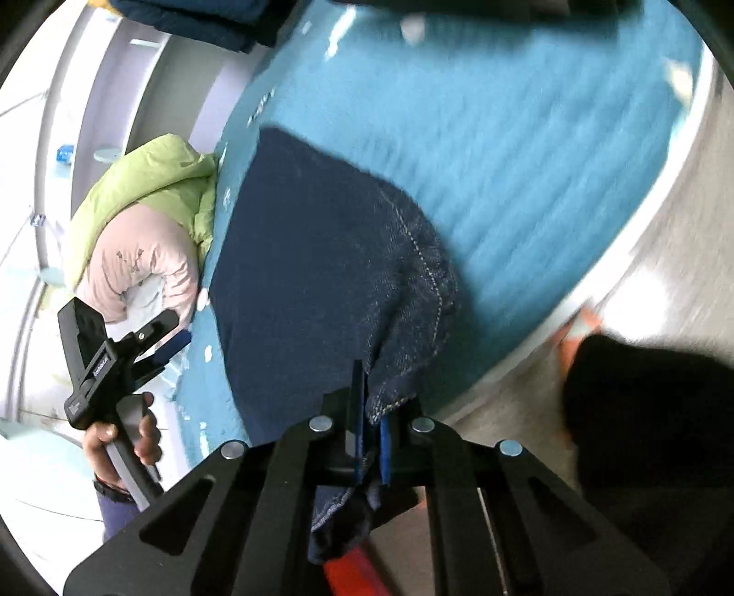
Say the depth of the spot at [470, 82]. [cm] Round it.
16 cm
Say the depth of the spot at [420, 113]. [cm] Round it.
19 cm
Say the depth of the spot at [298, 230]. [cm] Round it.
20 cm
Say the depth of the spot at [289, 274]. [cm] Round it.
21 cm
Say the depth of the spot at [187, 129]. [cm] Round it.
83 cm
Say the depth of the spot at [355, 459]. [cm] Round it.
7 cm
